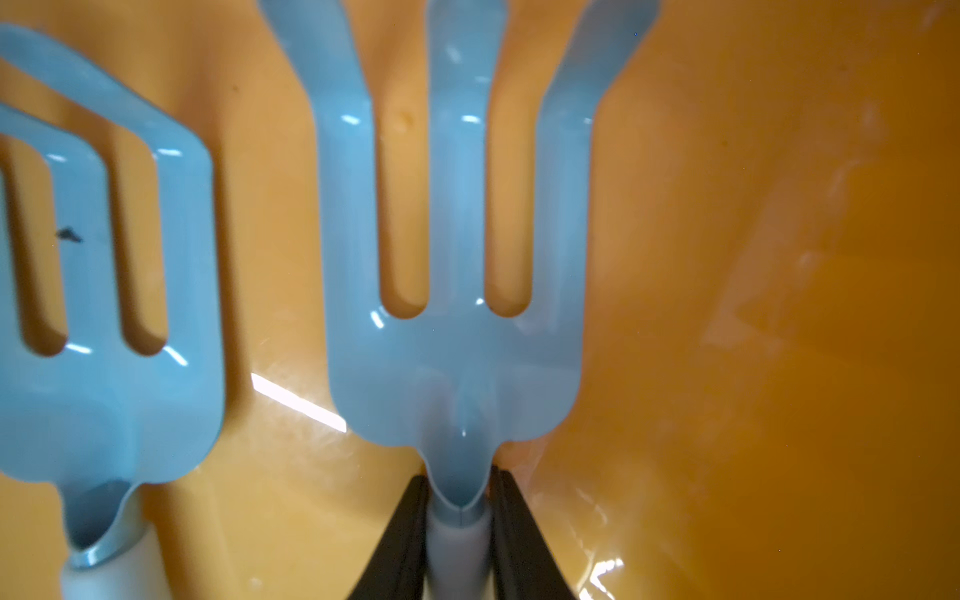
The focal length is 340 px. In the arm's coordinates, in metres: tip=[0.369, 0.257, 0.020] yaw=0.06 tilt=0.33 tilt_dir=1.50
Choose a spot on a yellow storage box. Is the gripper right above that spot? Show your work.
Yellow storage box: pixel (754, 260)
Spot straight below the gripper: (467, 491)
Error right in the picture ~ 0.076 m
Error up in the picture ~ 0.062 m
Picture right, in the arm's axes = (cos(yaw), sin(yaw)) = (cos(0.06), sin(0.06)) = (0.998, 0.060)
Picture up, in the arm's axes = (-sin(yaw), cos(yaw)) = (-0.060, 0.998)
Move = error right * picture right + error up * picture up = 0.076 * (0.998, 0.060) + 0.062 * (-0.060, 0.998) = (0.072, 0.066) m
New position = tip + move = (0.369, 0.257) + (0.072, 0.066) = (0.441, 0.323) m
Distance to move = sqrt(0.072**2 + 0.066**2) = 0.098 m
Lined up (within 0.02 m)? 0.098 >= 0.02, so no
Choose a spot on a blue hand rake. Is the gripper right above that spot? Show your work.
Blue hand rake: pixel (457, 312)
Spot straight below the gripper: (467, 491)
Error right in the picture ~ -0.003 m
Error up in the picture ~ 0.049 m
Picture right, in the arm's axes = (cos(yaw), sin(yaw)) = (cos(0.06), sin(0.06)) = (0.998, 0.060)
Picture up, in the arm's axes = (-sin(yaw), cos(yaw)) = (-0.060, 0.998)
Move = error right * picture right + error up * picture up = -0.003 * (0.998, 0.060) + 0.049 * (-0.060, 0.998) = (-0.006, 0.049) m
New position = tip + move = (0.369, 0.257) + (-0.006, 0.049) = (0.363, 0.306) m
Distance to move = sqrt((-0.006)**2 + 0.049**2) = 0.049 m
Lined up (within 0.02 m)? 0.049 >= 0.02, so no
